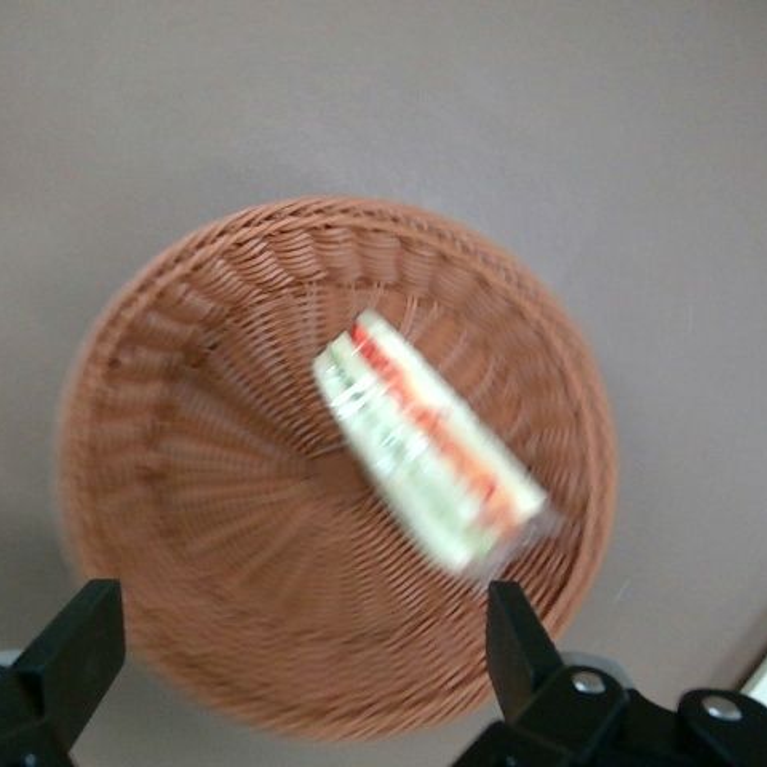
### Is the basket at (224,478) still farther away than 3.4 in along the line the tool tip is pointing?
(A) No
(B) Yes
B

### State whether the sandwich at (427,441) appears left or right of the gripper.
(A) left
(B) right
B

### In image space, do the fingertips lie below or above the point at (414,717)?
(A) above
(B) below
A

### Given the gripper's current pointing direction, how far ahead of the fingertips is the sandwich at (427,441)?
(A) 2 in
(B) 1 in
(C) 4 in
C

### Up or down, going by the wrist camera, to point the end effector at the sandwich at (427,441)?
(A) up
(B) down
A

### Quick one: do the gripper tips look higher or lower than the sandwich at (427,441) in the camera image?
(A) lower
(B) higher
A

